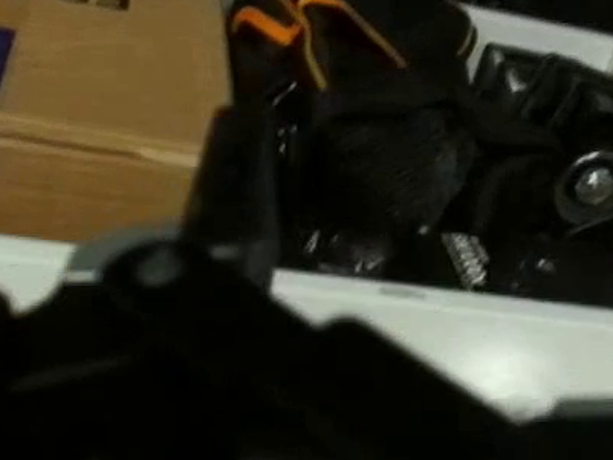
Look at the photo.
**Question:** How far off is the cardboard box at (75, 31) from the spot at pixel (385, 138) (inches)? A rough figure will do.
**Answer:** ~8 inches.

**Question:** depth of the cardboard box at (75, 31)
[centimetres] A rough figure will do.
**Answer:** ~72 centimetres.

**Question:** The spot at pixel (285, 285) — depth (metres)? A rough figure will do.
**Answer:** ~0.58 metres.

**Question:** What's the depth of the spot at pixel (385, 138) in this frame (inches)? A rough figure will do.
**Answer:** ~30 inches.

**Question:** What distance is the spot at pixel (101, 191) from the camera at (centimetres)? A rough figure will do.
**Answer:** ~65 centimetres.

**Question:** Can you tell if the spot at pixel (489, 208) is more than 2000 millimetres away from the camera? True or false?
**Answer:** False.

